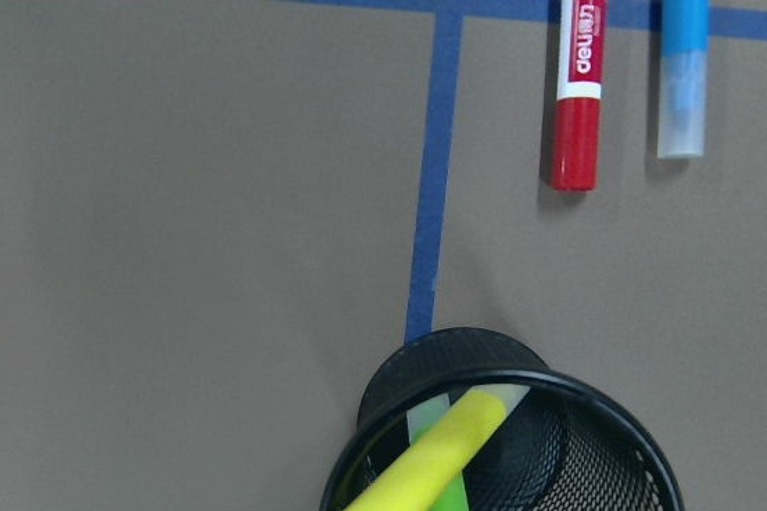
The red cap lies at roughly 23 cm from the camera.
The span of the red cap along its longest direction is 3 cm.
